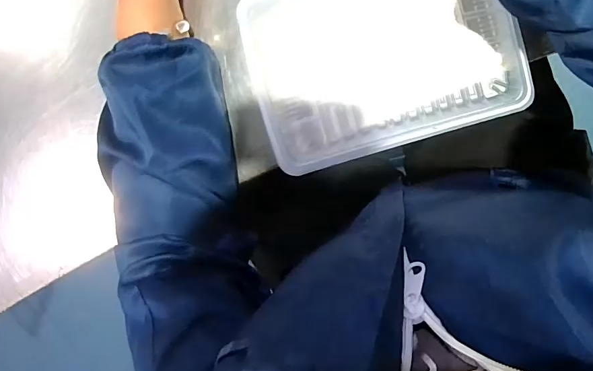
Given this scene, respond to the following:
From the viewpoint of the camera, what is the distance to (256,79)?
12.70 inches

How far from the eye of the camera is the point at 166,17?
288 mm

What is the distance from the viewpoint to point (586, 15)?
187 mm

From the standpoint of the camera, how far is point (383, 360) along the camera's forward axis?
0.537 feet

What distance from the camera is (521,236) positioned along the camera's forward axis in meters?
0.17

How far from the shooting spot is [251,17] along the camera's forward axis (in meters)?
0.31

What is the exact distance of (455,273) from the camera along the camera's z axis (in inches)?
7.18
